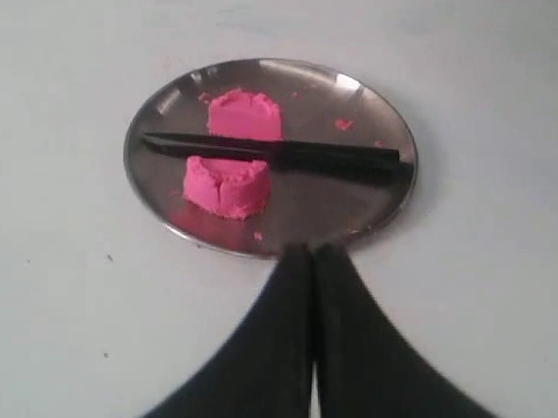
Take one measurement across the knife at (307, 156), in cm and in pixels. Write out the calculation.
Physical span: about 22.8 cm
Edge pixels: (145, 144), (399, 164)
Apparent span = sqrt((399 - 145)^2 + (164 - 144)^2) = 255 px
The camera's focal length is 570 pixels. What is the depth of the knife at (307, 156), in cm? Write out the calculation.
Depth = focal length * physical span / apparent span = 570 * 22.8 / 255 = 51.0 cm
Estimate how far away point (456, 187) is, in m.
0.519
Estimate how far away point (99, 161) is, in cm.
49.6
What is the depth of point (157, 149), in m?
0.512
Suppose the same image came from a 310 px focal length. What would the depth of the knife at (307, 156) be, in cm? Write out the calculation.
Depth = focal length * physical span / apparent span = 310 * 22.8 / 255 = 27.7 cm
